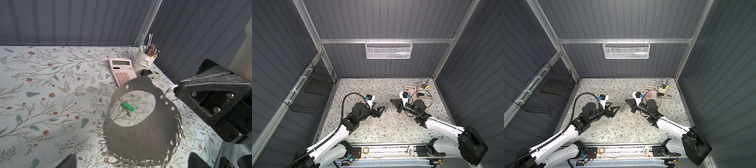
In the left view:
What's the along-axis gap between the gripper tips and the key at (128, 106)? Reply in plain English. The approach-axis offset between the TCP and the key at (128, 106) is 30.5 centimeters.
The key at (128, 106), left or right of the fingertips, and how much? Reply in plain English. The off-center distance of the key at (128, 106) from the gripper centerline is 0.8 centimeters to the left.
